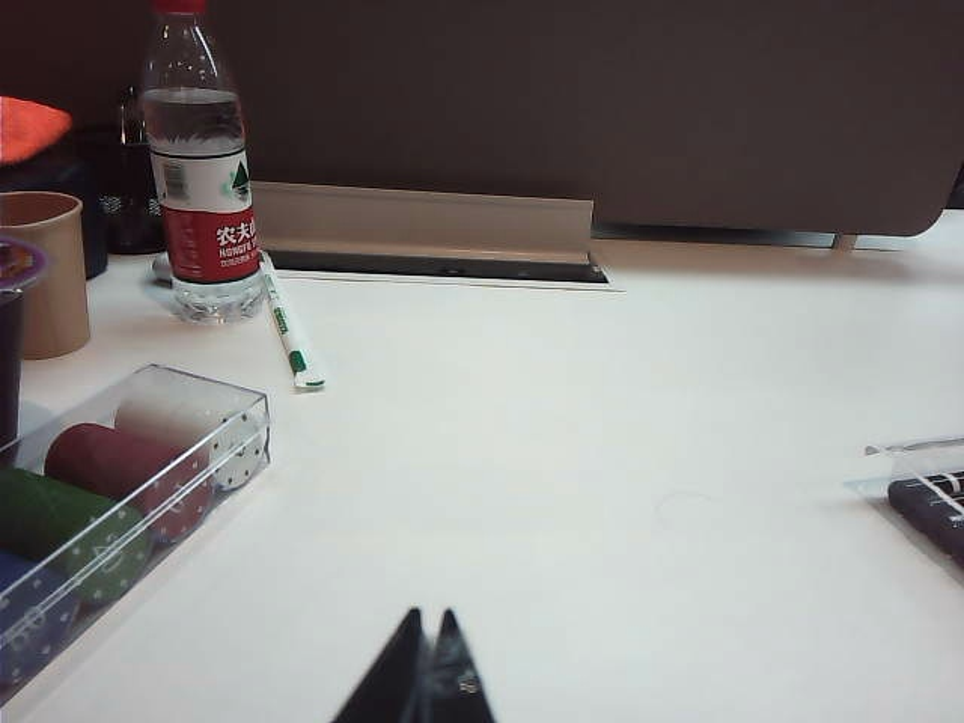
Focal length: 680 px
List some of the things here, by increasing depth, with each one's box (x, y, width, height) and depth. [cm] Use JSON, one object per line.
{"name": "blue poker chip stack", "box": [0, 550, 78, 137], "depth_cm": 24.4}
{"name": "green poker chip stack", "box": [0, 468, 151, 136], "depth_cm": 27.5}
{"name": "clear plastic box", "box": [0, 365, 270, 340], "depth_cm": 28.8}
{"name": "red poker chip stack", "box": [45, 423, 169, 121], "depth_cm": 31.1}
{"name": "dark purple cup", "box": [0, 238, 47, 211], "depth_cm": 31.3}
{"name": "white poker chip stack", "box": [114, 386, 151, 104], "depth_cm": 34.1}
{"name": "clear plastic box", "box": [857, 437, 107, 141], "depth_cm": 37.0}
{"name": "plastic water bottle", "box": [142, 0, 122, 322], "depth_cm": 44.3}
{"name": "brown paper cup", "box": [0, 191, 90, 169], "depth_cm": 44.6}
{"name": "white green marker", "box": [261, 250, 64, 139], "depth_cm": 45.0}
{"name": "orange cloth", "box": [0, 96, 72, 70], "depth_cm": 51.5}

